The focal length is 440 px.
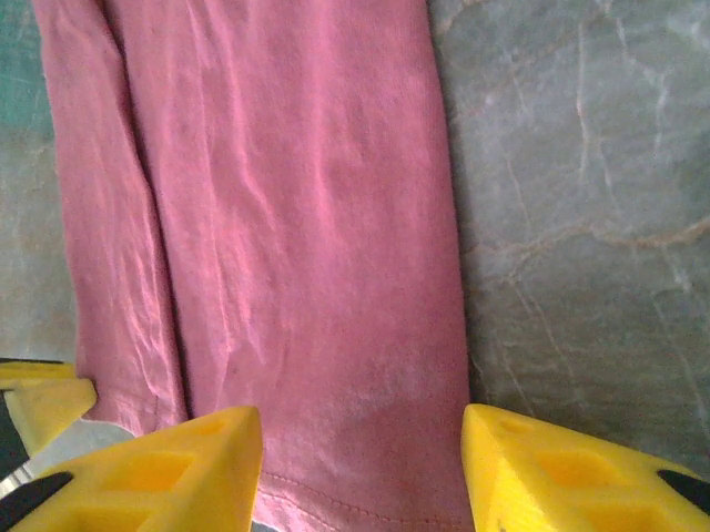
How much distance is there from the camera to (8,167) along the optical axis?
36.5 cm

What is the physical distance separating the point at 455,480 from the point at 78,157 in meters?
0.25

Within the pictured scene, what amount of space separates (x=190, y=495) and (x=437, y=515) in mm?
68

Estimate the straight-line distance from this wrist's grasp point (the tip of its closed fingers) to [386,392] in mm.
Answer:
18

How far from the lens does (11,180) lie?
364 millimetres

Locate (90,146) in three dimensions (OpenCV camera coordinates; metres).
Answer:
(-0.140, -0.060, 0.224)

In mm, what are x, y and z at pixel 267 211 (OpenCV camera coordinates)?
(-29, -16, 135)

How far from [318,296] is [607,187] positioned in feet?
0.25

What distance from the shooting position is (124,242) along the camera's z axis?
20.9 centimetres

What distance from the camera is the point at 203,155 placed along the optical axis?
15.8 centimetres

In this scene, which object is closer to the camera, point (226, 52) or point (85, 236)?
point (226, 52)

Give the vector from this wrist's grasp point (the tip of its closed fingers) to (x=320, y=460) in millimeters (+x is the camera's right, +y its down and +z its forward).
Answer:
(-12, 21, 30)

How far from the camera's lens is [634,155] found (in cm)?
7.4

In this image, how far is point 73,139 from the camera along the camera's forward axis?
0.783 ft

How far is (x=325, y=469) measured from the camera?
0.12 meters

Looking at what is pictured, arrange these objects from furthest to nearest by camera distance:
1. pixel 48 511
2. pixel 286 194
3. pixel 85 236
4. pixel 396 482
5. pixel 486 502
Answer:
pixel 85 236, pixel 286 194, pixel 396 482, pixel 486 502, pixel 48 511

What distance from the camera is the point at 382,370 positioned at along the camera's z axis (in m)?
0.11

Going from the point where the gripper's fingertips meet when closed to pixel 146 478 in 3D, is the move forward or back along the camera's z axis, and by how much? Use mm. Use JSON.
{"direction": "back", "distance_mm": 22}

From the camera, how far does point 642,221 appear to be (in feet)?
0.24

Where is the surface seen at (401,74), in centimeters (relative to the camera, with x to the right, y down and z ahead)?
(1.0, -4.4, 10.2)

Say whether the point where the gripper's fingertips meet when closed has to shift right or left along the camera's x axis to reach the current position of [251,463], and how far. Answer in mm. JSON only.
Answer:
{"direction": "left", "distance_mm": 22}

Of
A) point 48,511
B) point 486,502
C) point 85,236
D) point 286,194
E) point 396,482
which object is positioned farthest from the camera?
point 85,236

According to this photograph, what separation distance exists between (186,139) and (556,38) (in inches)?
5.24

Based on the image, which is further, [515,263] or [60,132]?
[60,132]

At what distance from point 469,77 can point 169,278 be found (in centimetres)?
14.9
